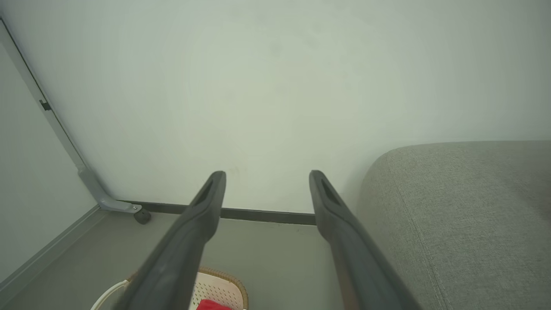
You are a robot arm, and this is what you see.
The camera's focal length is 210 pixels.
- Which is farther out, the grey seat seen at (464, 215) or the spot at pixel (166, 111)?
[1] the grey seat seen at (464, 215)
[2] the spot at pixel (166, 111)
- [2] the spot at pixel (166, 111)
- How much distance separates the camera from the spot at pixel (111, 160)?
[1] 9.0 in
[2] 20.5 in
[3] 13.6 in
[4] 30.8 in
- [4] 30.8 in
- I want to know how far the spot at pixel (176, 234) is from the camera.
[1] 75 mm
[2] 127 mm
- [1] 75 mm
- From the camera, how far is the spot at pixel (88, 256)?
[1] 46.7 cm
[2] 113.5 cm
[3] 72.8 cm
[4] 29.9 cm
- [3] 72.8 cm
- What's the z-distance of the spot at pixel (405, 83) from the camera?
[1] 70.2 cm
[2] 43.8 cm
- [2] 43.8 cm
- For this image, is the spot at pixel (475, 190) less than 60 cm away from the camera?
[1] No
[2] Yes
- [2] Yes
